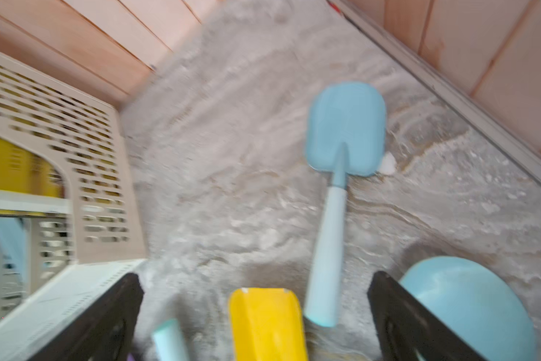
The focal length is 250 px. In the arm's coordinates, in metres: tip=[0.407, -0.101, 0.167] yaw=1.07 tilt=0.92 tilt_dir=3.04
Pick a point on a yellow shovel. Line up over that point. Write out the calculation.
Yellow shovel: pixel (265, 309)
Going straight down, the gripper lands at: (333, 266)
Error right in the picture ≈ -0.064 m
Error up in the picture ≈ -0.036 m
Picture right, in the arm's axes = (cos(yaw), sin(yaw)) = (cos(1.07), sin(1.07)) = (0.480, 0.877)
Picture up, in the arm's axes = (-sin(yaw), cos(yaw)) = (-0.877, 0.480)
Move = error right × picture right + error up × picture up = -0.064 × (0.480, 0.877) + (-0.036) × (-0.877, 0.480) = (0.001, -0.073) m
New position = tip + move = (0.407, -0.101) + (0.001, -0.073) = (0.408, -0.174) m
Length of the move = √(0.001² + (-0.073)²) = 0.073 m
Lined up to begin with (within 0.02 m)? 0.073 ≥ 0.02, so no
